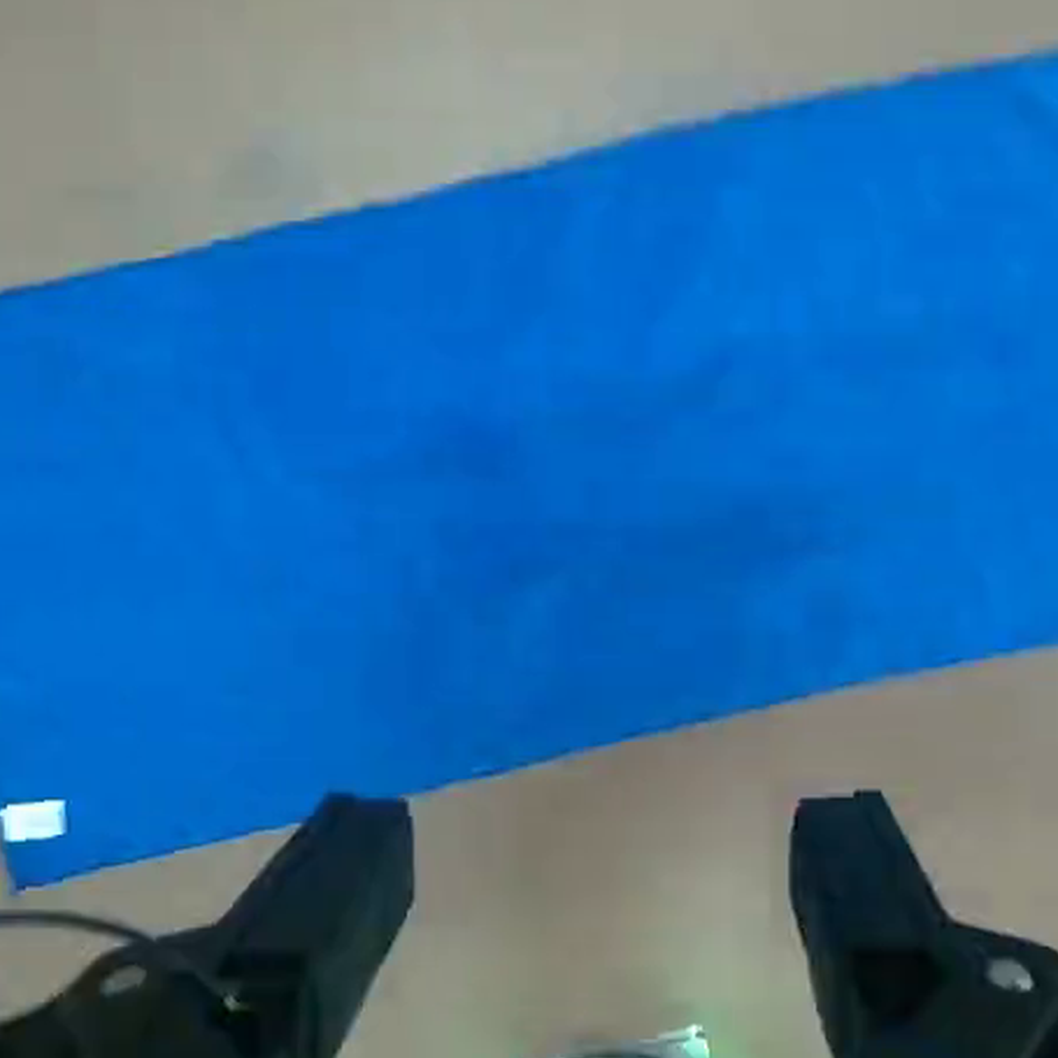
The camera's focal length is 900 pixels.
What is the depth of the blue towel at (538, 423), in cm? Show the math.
Actual size ~ 34.1 cm
Endpoints: (482, 180), (612, 740)
Apparent size = sqrt((612 - 482)**2 + (740 - 180)**2) = 575 px
Depth = focal length * actual size / apparent size = 900 * 34.1 / 575 = 53.4 cm
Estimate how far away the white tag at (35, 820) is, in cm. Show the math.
Actual size ~ 4.1 cm
Endpoints: (1, 824), (66, 817)
Apparent size = sqrt((66 - 1)**2 + (824 - 817)**2) = 65 px
Depth = focal length * actual size / apparent size = 900 * 4.1 / 65 = 56.8 cm
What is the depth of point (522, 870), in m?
0.604
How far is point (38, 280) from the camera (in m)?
0.478
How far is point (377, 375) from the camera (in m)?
0.499
